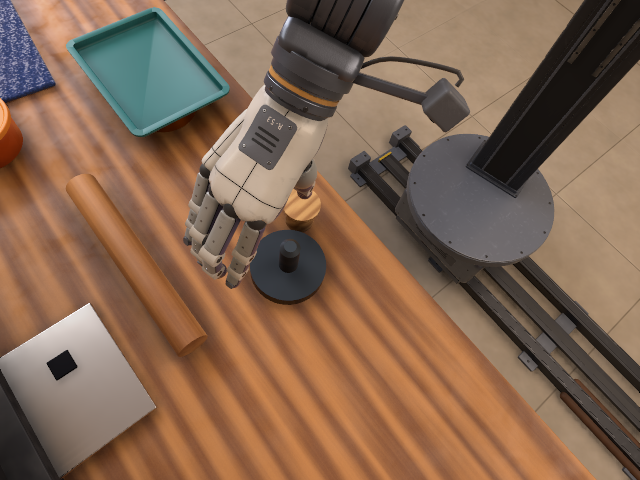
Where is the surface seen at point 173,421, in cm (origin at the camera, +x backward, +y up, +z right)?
(-58.3, -22.8, -18.4)

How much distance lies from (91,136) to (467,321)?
1219 mm

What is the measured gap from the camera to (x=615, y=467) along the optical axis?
136.6 centimetres

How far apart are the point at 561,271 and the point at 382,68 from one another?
1066mm

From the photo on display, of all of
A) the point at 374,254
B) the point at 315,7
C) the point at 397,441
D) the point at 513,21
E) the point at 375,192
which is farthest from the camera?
the point at 513,21

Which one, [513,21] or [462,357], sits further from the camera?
[513,21]

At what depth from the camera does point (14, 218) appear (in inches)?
26.56

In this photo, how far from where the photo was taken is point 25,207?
2.243ft

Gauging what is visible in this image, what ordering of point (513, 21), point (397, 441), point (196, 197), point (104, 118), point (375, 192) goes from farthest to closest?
point (513, 21) → point (375, 192) → point (104, 118) → point (397, 441) → point (196, 197)

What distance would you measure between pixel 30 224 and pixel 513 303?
1.40 m

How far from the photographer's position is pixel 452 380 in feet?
2.10

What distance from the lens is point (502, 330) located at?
1.51 metres

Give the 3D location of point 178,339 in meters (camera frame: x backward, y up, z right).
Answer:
(-0.586, -0.125, -0.178)

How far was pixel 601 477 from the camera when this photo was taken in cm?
135.0

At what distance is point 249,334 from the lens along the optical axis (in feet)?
2.10

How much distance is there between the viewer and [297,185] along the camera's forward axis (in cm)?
39.0

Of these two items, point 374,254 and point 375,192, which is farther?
point 375,192

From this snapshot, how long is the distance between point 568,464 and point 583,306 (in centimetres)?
112.4

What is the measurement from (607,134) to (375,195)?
1059mm

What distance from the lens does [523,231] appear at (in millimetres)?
1374

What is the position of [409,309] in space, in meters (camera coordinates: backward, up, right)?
(-0.679, -0.102, 0.131)

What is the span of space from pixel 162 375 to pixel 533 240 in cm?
113.9

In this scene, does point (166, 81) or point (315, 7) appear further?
point (166, 81)
